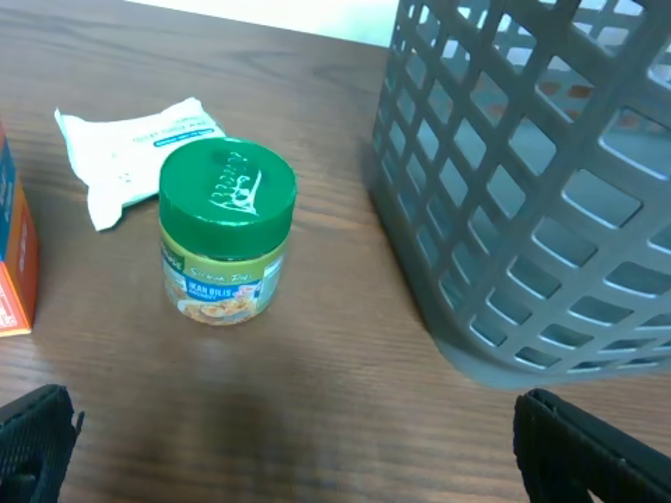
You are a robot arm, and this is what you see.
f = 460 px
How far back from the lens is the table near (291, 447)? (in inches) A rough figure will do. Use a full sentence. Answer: In this image, the depth of the table near (291, 447) is roughly 9 in.
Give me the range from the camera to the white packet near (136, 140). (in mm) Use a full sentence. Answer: Along the camera's viewing axis, the white packet near (136, 140) is 285 mm out.
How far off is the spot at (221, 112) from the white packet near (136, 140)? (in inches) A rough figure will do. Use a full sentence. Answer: distance from the white packet near (136, 140) to the spot at (221, 112) is roughly 5 in
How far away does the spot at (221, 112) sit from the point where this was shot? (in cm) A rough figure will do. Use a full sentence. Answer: From the lens, the spot at (221, 112) is about 40 cm away.
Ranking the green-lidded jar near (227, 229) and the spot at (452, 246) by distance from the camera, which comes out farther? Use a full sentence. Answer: Of the green-lidded jar near (227, 229) and the spot at (452, 246), the more remote from the camera is the spot at (452, 246).
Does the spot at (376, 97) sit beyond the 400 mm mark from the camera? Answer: yes
